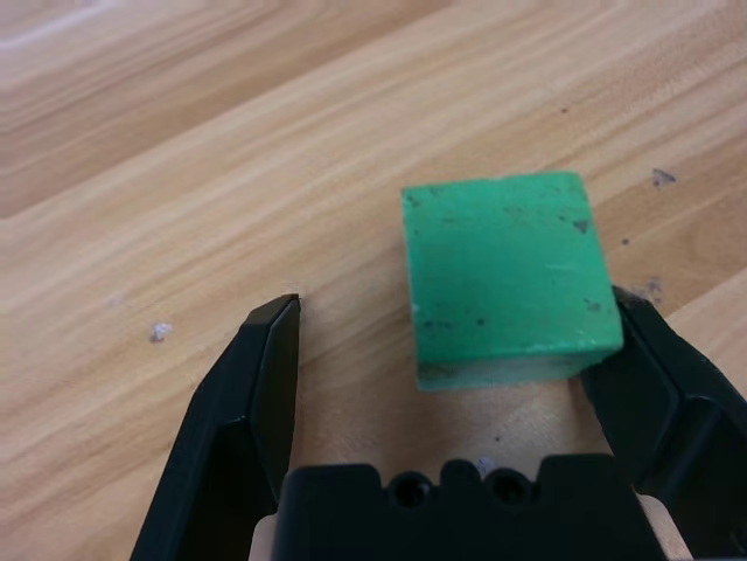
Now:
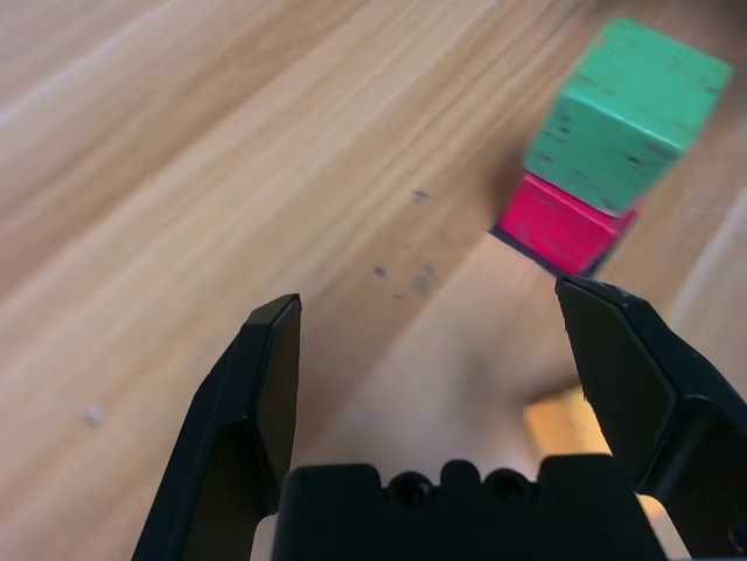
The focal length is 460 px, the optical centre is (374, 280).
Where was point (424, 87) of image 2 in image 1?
[705, 31]
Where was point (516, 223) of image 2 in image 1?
out of view
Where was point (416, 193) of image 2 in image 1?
[657, 172]
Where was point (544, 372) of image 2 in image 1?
out of view
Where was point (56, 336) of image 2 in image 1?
[152, 226]
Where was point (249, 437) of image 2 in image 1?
on the gripper
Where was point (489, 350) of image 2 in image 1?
hidden
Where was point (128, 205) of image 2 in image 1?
[276, 97]
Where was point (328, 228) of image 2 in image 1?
hidden
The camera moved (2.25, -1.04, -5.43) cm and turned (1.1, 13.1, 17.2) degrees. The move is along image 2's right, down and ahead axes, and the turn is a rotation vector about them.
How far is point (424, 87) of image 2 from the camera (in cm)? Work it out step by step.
Same point in image 1: (705, 31)
Lens distortion: small
Corrected for the turn = (705, 31) rotated by (-1.1, -13.1, -17.2) degrees = (492, 5)
Shift in y = 5 − 87 = -82 px
Pixels from centre = 5 − 280 = -275 px
Depth = (focal length × move down − pixels from centre × move ahead) ÷ shift = (460 × (-1.04) − (-275) × (-5.43)) ÷ (-82) = (-478.4 − 1493.25) ÷ (-82) = -1971.65 ÷ (-82) = 24.0 cm
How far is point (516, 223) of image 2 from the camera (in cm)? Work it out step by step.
Same point in image 1: out of view, so can't triangulate
Depth by eye ≈ 19.8 cm
